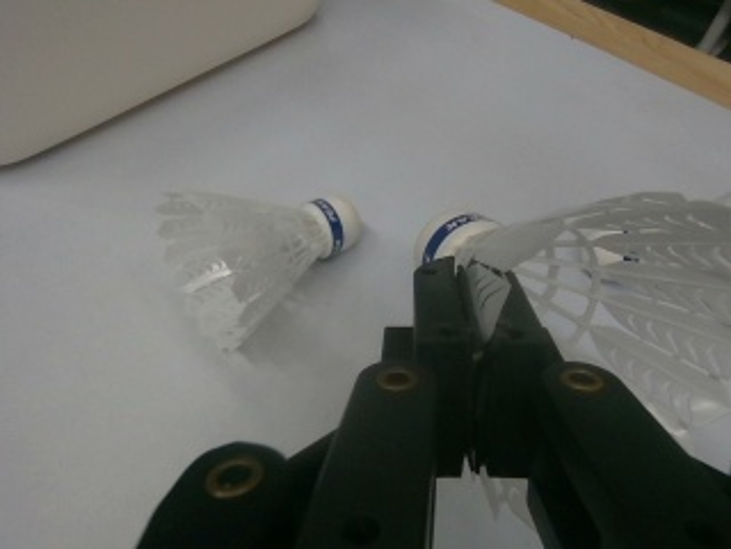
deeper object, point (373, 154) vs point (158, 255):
Point (373, 154)
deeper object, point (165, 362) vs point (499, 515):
Point (165, 362)
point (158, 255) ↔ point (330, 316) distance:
8.5 centimeters
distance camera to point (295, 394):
19.9 centimeters
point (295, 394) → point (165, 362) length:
5.4 centimeters
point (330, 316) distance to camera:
21.8 centimeters
